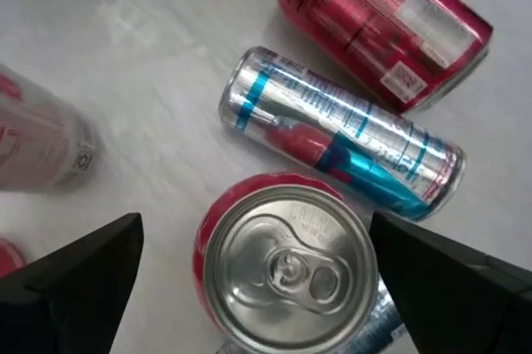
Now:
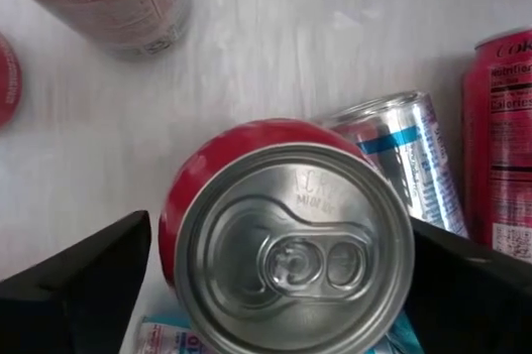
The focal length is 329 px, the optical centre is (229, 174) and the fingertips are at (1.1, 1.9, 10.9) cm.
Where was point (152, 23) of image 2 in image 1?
[61, 148]
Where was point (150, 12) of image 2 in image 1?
[51, 142]
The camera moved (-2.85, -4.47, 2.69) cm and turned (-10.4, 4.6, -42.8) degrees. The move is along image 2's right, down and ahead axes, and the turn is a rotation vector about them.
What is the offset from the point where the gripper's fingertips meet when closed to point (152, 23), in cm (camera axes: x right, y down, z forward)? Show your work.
In image 1: (61, 148)
Lens distortion: small
With the camera's turn undone = (61, 148) rotated by (10.4, -4.6, 42.8) degrees = (109, -42)
Parallax in y = -42 − 23 = -65 px
Pixels from centre = -42 − 174 = -216 px
Depth = (focal length × move down − pixels from centre × move ahead) / parallax = (329 × (-4.47) − (-216) × 2.69) / (-65) = (-1470.63 − (-581.04)) / (-65) = -889.59 / (-65) = 13.7 cm
Right of the camera = (x − centre x) × depth / focal length = (152 − 229) × 13.7 / 329 = -3.2 cm
Down from the camera = (y − centre y) × depth / focal length = (23 − 174) × 13.7 / 329 = -6.3 cm
From the fingertips = (right, down, depth) − fingertips = (-3.2, -6.3, 13.7) − (1.1, 1.9, 10.9) = (-4.3, -8.2, 2.8) cm
Between the fingers? no
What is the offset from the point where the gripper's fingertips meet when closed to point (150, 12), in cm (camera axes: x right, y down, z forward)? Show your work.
In image 1: (51, 142)
Lens distortion: small
With the camera's turn undone = (51, 142) rotated by (10.4, -4.6, 42.8) degrees = (105, -56)
Parallax in y = -56 − 12 = -68 px
Pixels from centre = -56 − 174 = -230 px
Depth = (focal length × move down − pixels from centre × move ahead) / parallax = (329 × (-4.47) − (-230) × 2.69) / (-68) = (-1470.63 − (-618.7)) / (-68) = -851.93 / (-68) = 12.5 cm
Right of the camera = (x − centre x) × depth / focal length = (150 − 229) × 12.5 / 329 = -3.0 cm
Down from the camera = (y − centre y) × depth / focal length = (12 − 174) × 12.5 / 329 = -6.2 cm
From the fingertips = (right, down, depth) − fingertips = (-3.0, -6.2, 12.5) − (1.1, 1.9, 10.9) = (-4.1, -8.1, 1.6) cm
Between the fingers? no
